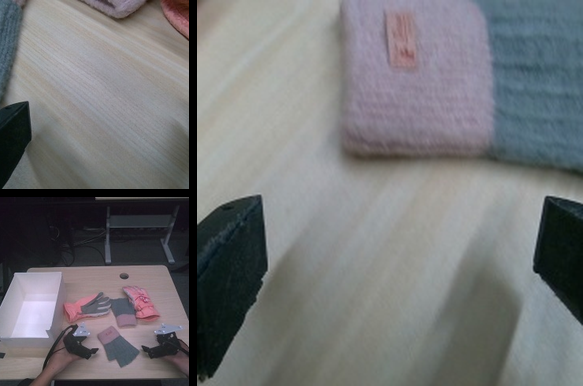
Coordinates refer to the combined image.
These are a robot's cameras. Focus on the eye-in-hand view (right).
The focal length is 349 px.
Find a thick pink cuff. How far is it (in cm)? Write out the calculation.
Position in the image: (414, 80)
Edge pixels: (345, 78), (492, 78)
Apparent size = 492 - 345 = 147 px
True size ≈ 5.5 cm
Distance = focal length × true size / apparent size = 349 × 5.5 / 147 = 13.1 cm
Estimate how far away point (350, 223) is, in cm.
11.6
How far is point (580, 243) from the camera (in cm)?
7.7
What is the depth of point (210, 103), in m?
0.137
